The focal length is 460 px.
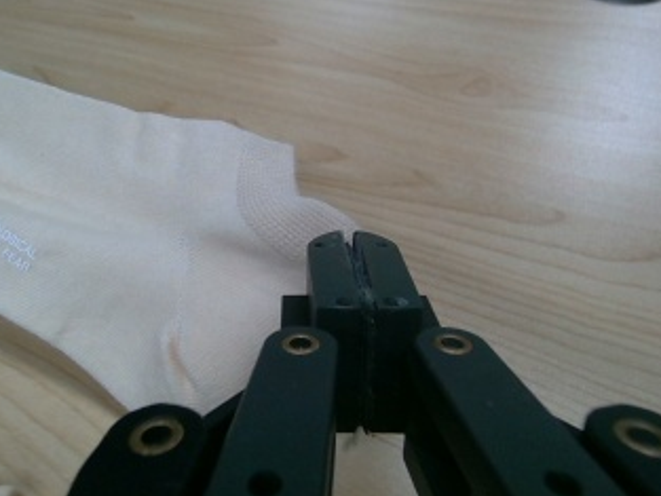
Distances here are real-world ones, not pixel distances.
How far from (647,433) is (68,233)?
0.145 metres

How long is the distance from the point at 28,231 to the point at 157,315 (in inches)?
2.11

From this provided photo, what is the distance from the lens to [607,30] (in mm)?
211

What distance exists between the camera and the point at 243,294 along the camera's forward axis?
123mm

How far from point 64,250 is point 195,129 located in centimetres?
5.7

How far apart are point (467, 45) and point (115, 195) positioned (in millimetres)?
170

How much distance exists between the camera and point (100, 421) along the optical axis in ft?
0.437

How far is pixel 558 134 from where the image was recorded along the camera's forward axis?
0.180 metres

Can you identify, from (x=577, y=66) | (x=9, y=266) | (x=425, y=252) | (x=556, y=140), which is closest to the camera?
(x=9, y=266)

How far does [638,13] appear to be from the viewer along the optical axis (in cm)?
21.5

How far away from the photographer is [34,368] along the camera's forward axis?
14.6 cm

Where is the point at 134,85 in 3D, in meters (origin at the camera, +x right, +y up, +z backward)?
(-0.100, 0.083, -0.228)

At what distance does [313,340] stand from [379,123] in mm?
140

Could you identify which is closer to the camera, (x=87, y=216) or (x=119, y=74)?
(x=87, y=216)

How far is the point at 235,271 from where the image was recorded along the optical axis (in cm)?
12.6

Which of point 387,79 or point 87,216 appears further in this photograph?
point 387,79

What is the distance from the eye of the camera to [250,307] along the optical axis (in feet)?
0.400

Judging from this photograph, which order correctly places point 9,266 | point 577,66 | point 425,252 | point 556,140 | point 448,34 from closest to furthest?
1. point 9,266
2. point 425,252
3. point 556,140
4. point 577,66
5. point 448,34

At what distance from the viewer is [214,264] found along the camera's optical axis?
0.418 feet

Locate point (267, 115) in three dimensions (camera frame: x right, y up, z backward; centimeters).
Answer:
(-2.9, 5.9, -20.4)

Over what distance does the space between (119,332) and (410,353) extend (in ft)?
0.269

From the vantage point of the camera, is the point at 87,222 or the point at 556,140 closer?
the point at 87,222

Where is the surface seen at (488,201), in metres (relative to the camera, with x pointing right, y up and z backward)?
(0.056, 0.017, -0.165)
